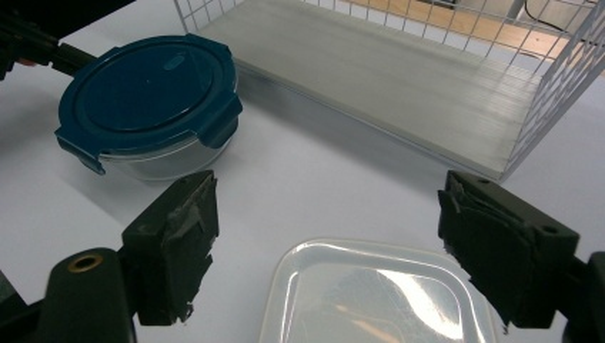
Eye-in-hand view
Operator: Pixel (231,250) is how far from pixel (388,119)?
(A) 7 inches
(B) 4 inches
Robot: (A) 7 inches
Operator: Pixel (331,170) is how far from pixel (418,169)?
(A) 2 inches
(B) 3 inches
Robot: (B) 3 inches
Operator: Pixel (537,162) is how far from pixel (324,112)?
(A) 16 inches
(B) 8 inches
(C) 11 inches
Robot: (B) 8 inches
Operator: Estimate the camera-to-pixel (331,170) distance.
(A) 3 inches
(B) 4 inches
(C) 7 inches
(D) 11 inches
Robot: (D) 11 inches
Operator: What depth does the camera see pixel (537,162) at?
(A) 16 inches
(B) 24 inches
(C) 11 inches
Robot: (C) 11 inches
